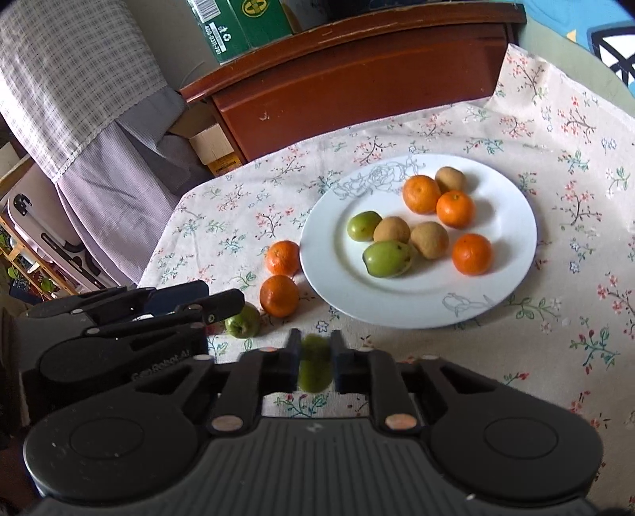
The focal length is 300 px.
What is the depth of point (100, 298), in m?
0.167
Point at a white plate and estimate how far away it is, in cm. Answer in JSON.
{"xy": [433, 294], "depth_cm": 19.0}
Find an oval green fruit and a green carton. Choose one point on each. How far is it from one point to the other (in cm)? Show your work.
Oval green fruit: at (360, 228), depth ≈ 24.0 cm
Green carton: at (234, 27), depth ≈ 27.1 cm
Difference in the image plane ≈ 30.3 cm
Depth difference = 27.1 - 24.0 = 3.1 cm
Straight-line distance = √(difference in the image plane² + depth difference²) = √(30.3² + 3.1²) = 30.5 cm
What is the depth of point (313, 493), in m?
0.038
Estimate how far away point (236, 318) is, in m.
0.218
